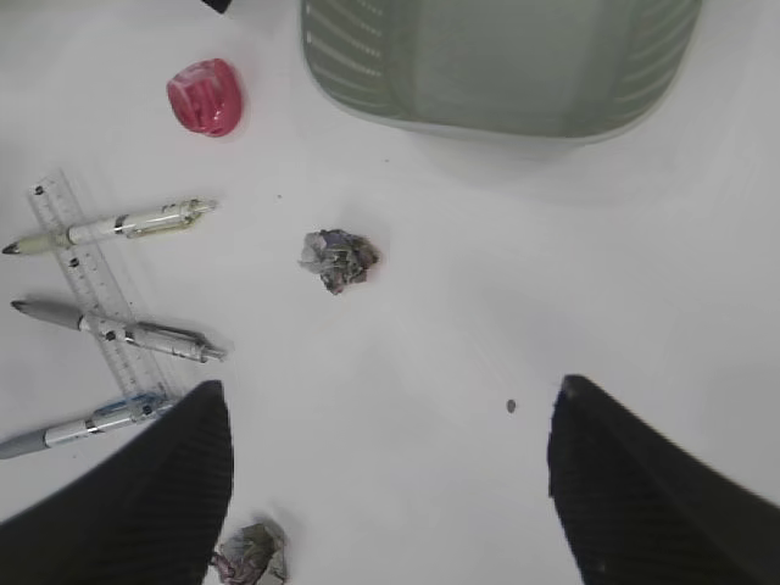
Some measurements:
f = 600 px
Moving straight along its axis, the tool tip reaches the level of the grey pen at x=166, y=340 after 8.4 inches.
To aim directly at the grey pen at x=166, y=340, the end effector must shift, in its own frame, down.
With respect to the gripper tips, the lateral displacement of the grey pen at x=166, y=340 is 5.0 inches left.
